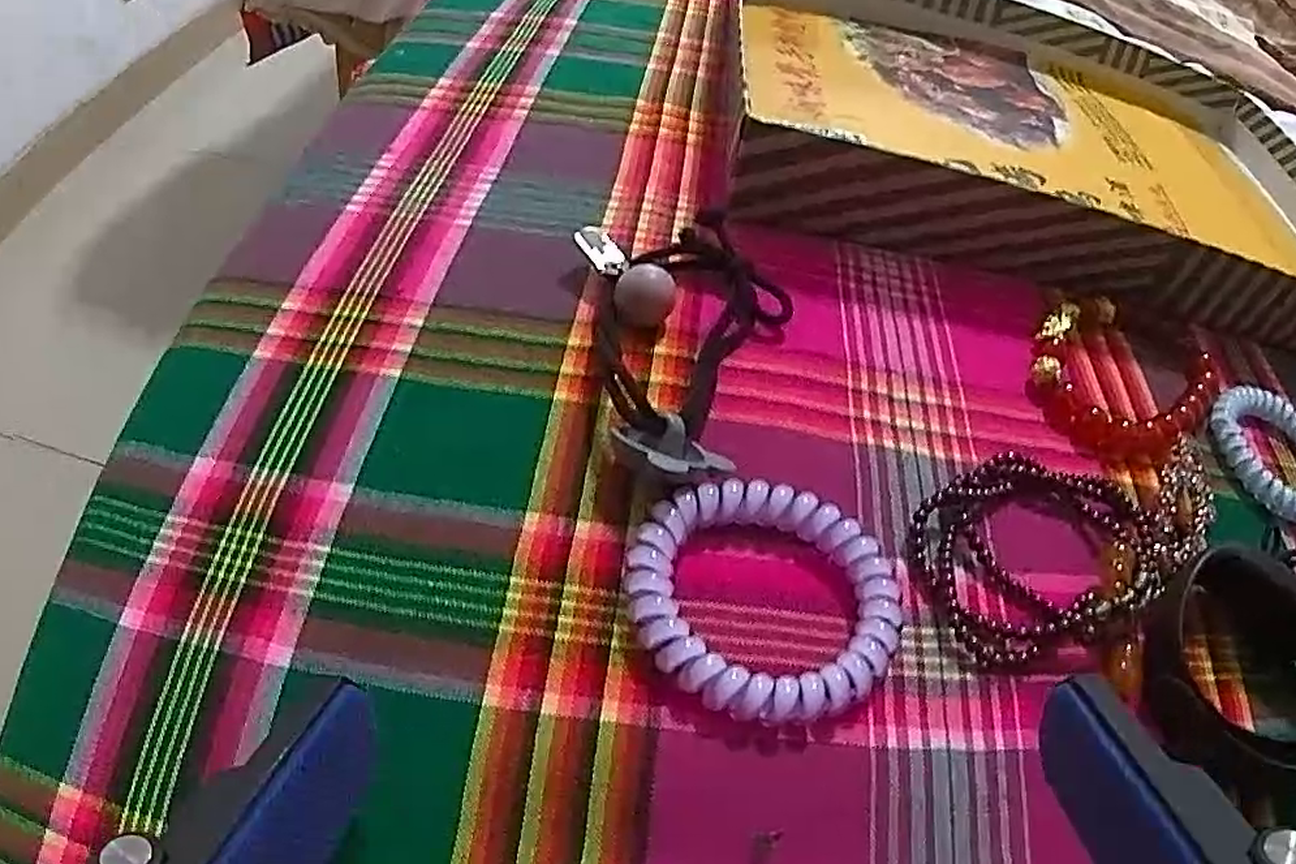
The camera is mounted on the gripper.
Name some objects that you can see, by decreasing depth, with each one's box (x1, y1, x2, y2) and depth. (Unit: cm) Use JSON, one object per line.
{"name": "black cord bracelet", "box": [595, 210, 793, 481], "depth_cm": 20.5}
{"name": "red bead bracelet", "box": [1029, 297, 1219, 464], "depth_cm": 20.0}
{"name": "dark beaded bracelet", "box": [905, 446, 1211, 670], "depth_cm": 16.8}
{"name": "purple spiral hair tie", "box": [623, 477, 904, 725], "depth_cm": 13.7}

